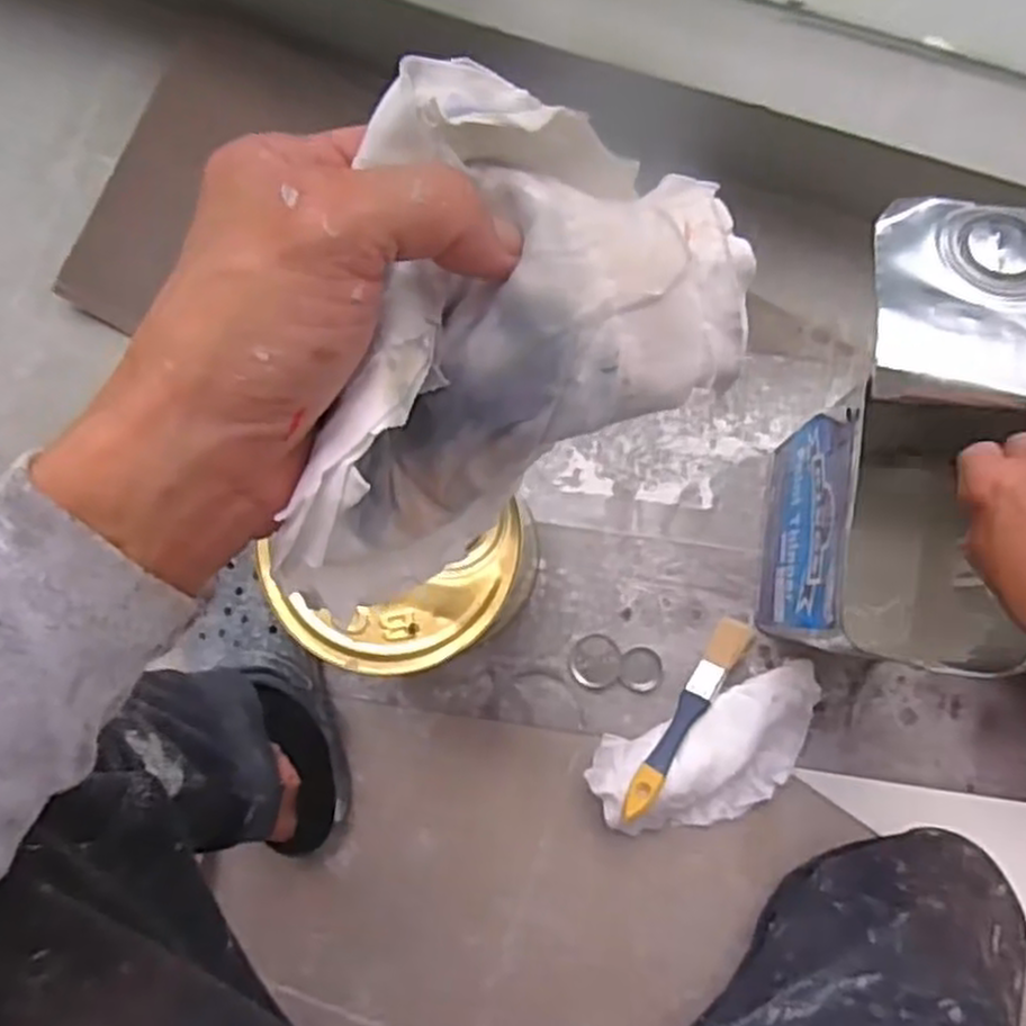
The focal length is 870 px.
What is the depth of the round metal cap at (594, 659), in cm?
69.6
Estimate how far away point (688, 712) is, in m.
0.648
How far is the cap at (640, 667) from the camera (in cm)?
68.8
